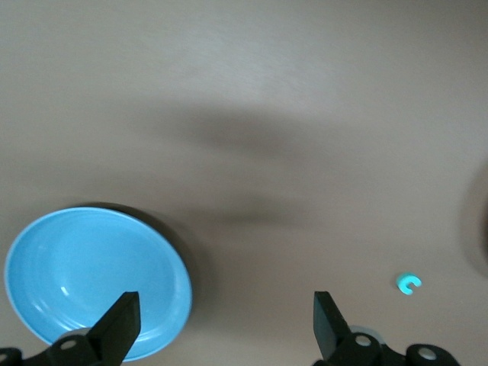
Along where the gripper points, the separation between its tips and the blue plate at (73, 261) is 16.5 cm.
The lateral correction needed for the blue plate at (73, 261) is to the left.
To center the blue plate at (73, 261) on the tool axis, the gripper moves 18.6 cm left and 3.7 cm down.
